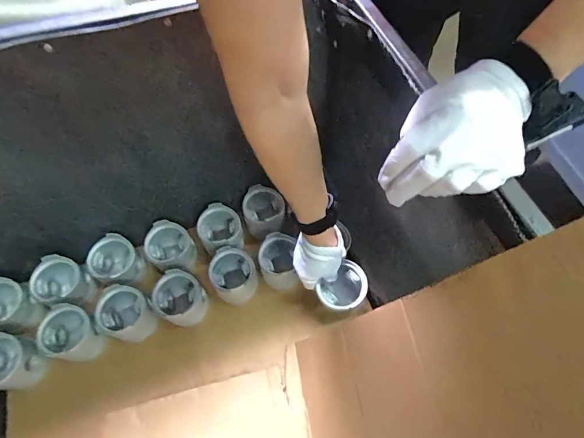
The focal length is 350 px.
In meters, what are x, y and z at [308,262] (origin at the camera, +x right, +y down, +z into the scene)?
(0.025, 0.065, 0.530)

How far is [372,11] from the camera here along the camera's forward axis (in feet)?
1.31

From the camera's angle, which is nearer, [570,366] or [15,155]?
[570,366]

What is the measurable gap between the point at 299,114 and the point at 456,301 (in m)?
0.24

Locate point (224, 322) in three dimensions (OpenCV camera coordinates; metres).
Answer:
(-0.132, 0.202, 0.698)

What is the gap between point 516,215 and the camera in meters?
0.28

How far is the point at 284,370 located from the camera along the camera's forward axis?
640 mm

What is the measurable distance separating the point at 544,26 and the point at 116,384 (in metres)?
0.78

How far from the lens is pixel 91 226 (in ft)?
2.15

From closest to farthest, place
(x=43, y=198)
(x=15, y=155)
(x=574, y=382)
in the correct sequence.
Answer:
1. (x=574, y=382)
2. (x=15, y=155)
3. (x=43, y=198)

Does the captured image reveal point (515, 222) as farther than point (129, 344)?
No

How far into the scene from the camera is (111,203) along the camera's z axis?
0.63 meters

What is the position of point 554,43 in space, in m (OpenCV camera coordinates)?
(0.212, -0.142, 0.277)

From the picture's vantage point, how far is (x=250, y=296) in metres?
0.71

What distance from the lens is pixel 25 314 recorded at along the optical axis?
2.123 ft

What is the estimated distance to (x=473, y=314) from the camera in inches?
12.48

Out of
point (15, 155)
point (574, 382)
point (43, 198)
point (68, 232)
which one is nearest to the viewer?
point (574, 382)

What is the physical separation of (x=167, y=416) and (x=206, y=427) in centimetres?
7.0

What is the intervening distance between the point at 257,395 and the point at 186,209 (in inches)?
14.76

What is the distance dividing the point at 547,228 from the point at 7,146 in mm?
595

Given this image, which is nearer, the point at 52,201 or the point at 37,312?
the point at 52,201

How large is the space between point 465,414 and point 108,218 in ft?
2.05

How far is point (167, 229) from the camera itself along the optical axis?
69.7 cm
